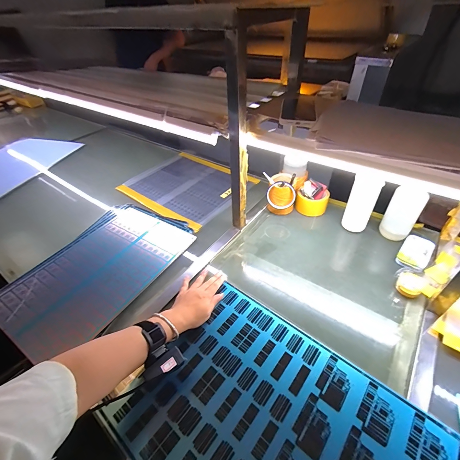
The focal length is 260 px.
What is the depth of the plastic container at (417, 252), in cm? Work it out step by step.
Edges: (421, 237), (409, 267)
Actual span: about 8.7 cm
Apparent span = sqrt((421 - 409)^2 + (267 - 237)^2) = 32 px
Distance from the camera = focal length * actual span / apparent span = 260 * 8.7 / 32 = 70.7 cm
